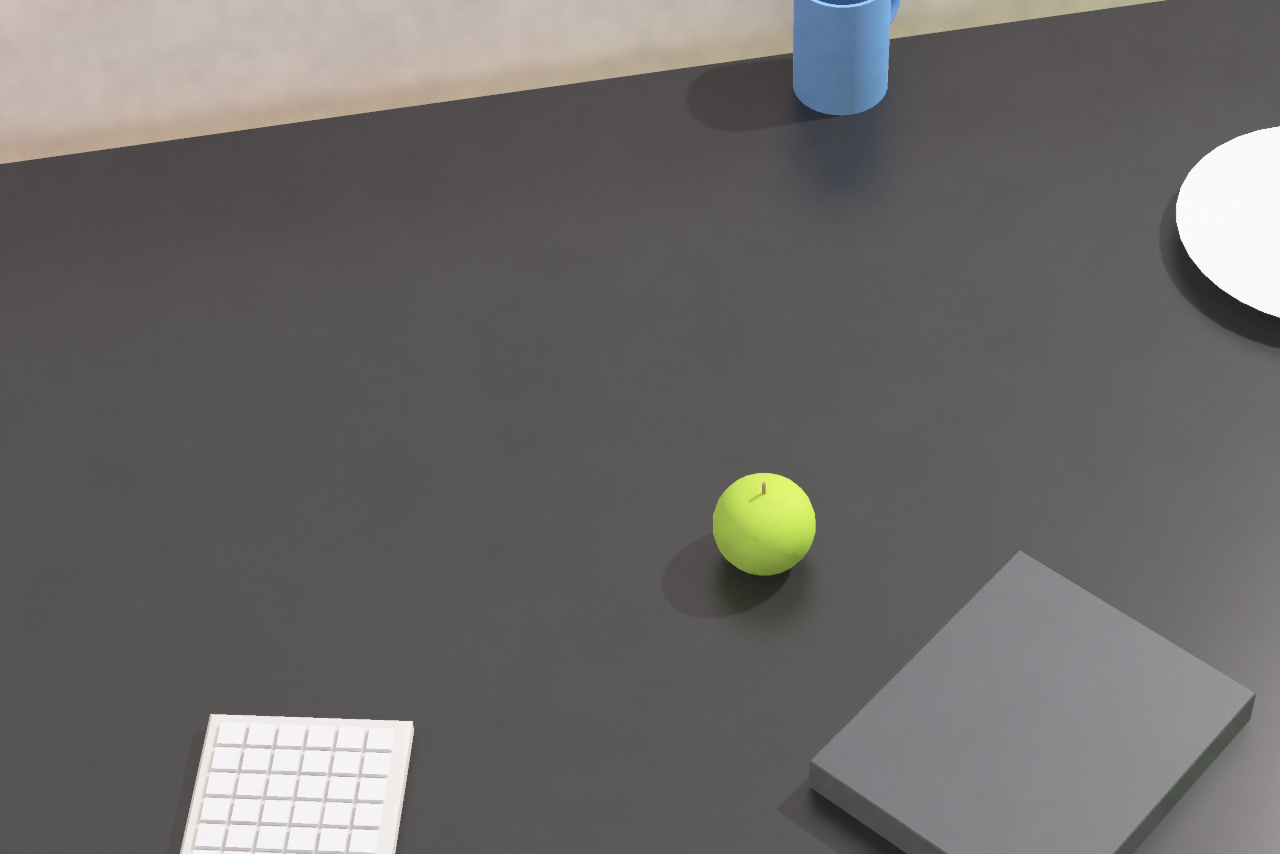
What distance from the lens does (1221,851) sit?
5.276 ft

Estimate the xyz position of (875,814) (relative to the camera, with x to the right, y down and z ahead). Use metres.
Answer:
(0.143, 0.235, 1.612)

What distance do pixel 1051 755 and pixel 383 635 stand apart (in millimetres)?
441

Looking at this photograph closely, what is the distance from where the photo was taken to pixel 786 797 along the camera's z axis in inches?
64.81

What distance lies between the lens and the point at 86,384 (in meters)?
1.905

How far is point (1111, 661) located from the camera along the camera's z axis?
167.1cm

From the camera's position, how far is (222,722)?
168.0cm

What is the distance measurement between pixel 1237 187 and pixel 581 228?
49.1 cm

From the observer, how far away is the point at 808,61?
6.701 feet

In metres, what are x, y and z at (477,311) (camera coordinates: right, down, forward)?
(-0.119, -0.084, 1.940)

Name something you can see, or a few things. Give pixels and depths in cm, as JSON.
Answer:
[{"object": "box", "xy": [1032, 728], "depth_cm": 163.9}]

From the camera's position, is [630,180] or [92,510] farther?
[630,180]

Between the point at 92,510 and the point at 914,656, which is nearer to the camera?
the point at 914,656

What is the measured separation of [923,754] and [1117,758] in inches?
4.64

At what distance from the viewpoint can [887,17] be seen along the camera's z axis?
2024 mm

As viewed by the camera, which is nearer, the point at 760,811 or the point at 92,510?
the point at 760,811

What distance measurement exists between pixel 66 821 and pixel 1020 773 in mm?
591

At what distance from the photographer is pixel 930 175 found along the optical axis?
79.47 inches
